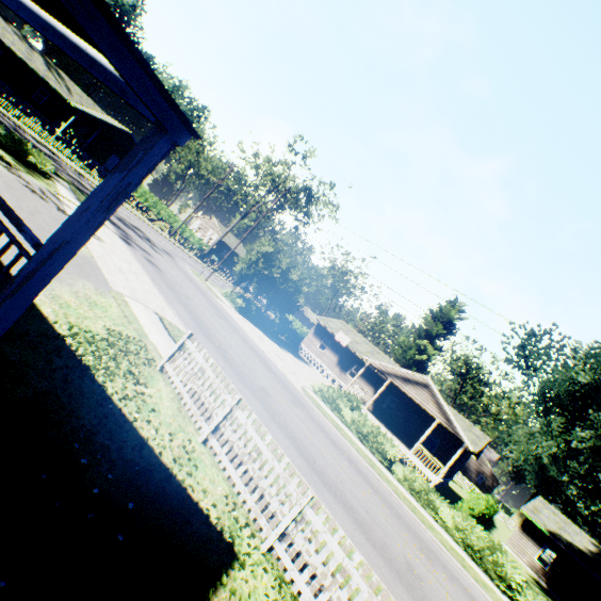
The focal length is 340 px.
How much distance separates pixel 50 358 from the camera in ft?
19.9

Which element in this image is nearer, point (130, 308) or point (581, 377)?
point (130, 308)

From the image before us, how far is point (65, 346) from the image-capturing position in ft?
22.2

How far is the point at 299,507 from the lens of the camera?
599cm

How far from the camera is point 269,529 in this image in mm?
6116

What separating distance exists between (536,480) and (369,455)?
212 feet

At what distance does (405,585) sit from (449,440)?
24601 mm

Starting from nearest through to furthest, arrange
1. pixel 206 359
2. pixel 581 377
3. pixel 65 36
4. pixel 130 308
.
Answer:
pixel 65 36
pixel 206 359
pixel 130 308
pixel 581 377

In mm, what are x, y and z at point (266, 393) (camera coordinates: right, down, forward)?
(-1455, 4056, 14839)

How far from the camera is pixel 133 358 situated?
8.45m

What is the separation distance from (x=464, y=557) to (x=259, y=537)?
583 inches

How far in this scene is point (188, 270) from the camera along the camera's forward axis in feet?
97.4

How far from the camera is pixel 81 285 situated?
32.6ft

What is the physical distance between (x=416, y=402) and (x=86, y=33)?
31.7 meters

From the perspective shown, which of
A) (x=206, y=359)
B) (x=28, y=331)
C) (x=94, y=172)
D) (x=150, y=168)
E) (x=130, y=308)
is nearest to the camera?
(x=150, y=168)

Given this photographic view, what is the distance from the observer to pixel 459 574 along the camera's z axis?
1341 cm

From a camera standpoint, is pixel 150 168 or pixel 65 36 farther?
pixel 65 36

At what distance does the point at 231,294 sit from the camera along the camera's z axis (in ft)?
104

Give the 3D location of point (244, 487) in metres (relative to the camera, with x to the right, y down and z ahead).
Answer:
(-1.09, 3.64, 6.64)

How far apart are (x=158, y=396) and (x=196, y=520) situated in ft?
10.2

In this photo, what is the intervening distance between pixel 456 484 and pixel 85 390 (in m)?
58.6

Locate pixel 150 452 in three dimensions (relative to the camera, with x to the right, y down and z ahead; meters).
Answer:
(-2.57, 2.61, 5.90)

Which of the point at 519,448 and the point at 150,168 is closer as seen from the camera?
the point at 150,168
